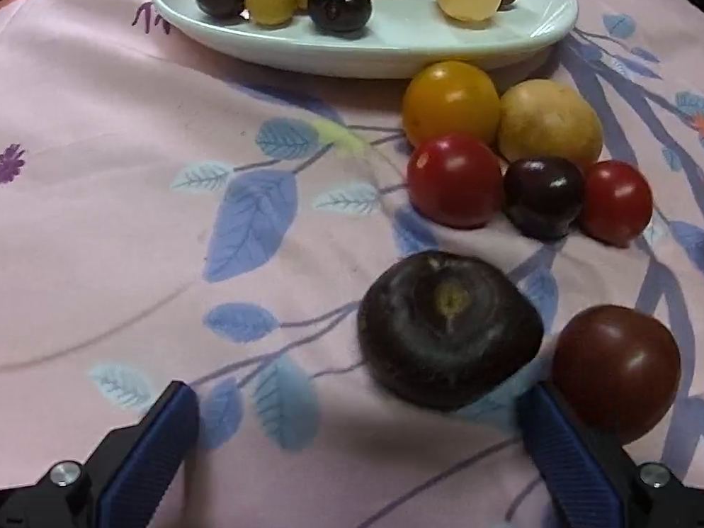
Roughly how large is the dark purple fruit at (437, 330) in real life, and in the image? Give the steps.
Physical size ≈ 4.5 cm
Edge pixels: (373, 379), (508, 278)
Size in pixels = √((508 − 373)² + (379 − 278)²) = 169 px
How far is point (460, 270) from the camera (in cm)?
11.5
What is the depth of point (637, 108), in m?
0.200
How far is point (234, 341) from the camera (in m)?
0.123
